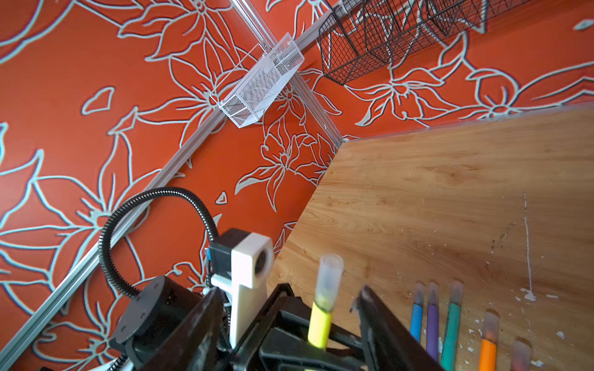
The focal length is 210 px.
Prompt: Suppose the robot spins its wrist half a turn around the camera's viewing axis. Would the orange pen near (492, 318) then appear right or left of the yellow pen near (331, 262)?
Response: left

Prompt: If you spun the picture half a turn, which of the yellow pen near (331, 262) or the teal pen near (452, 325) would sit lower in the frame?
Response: the yellow pen

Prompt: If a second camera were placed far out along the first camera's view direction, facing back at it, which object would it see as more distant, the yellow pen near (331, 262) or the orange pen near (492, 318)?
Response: the yellow pen

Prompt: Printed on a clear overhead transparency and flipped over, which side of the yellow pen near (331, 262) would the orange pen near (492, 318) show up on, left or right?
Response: left

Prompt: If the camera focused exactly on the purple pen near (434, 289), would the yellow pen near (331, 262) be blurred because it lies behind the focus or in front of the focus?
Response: in front of the focus

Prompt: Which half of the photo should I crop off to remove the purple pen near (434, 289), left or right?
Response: right

